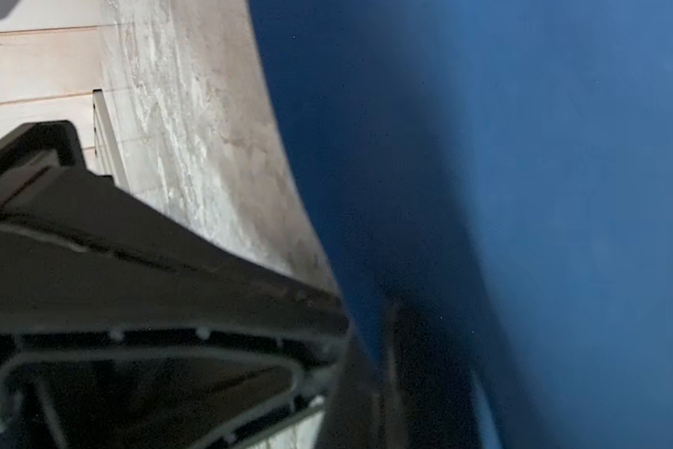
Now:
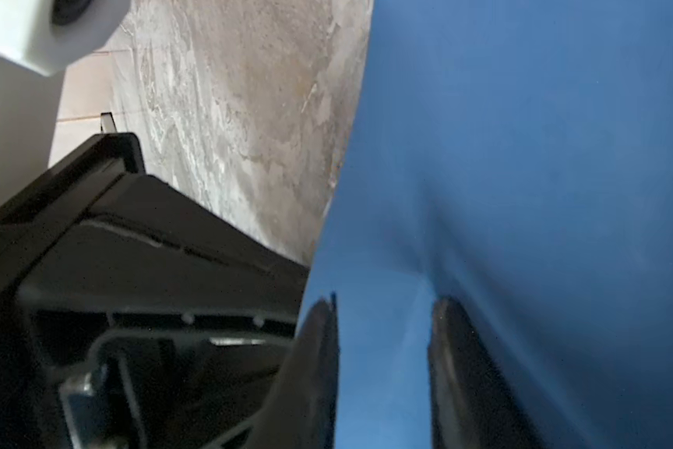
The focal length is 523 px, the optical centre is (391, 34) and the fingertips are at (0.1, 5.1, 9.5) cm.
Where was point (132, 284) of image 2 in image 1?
[46, 299]
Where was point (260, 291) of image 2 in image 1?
[206, 297]
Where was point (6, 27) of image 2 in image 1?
out of view
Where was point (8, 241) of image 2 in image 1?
out of view
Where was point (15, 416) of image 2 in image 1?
out of view
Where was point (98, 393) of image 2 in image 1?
[12, 426]
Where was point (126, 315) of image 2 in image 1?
[38, 335]
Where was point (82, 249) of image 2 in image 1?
out of view
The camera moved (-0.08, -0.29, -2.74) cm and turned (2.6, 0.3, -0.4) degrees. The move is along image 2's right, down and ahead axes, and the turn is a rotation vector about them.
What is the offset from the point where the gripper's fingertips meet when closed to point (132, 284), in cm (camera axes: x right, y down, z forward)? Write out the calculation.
In image 1: (46, 299)
Lens distortion: small
Without the rotation = (46, 299) rotated by (-2.6, -0.3, 0.4) degrees = (32, 328)
Parallax in x = 32 - 132 = -100 px
Pixels from centre = 32 - 391 = -359 px
Depth = (focal length × move right - pixels from centre × move ahead) / parallax = (523 × (-0.08) - (-359) × (-2.74)) / (-100) = (-41.84 - 983.66) / (-100) = -1025.5 / (-100) = 10.3 cm
Right of the camera ≈ -5.1 cm
Down from the camera ≈ 4.6 cm
From the fingertips = (right, down, depth) - fingertips = (-5.1, 4.6, 10.3) - (0.1, 5.1, 9.5) = (-5.2, -0.5, 0.8) cm
If I closed now, would that point be between the fingertips? no
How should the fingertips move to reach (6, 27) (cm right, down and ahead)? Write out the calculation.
In image 1: out of view, so can't triangulate
Estimated depth ≈ 9.2 cm
Right of the camera = (x - centre x) × depth / focal length = (6 - 391) × 9.2 / 523 = -6.8 cm
Down from the camera = (y - centre y) × depth / focal length = (27 - 34) × 9.2 / 523 = -0.1 cm
From the fingertips = (right, down, depth) - fingertips = (-6.8, -0.1, 9.2) - (0.1, 5.1, 9.5) = (-6.9, -5.2, -0.3) cm
If I closed now, would that point be between the fingertips? no
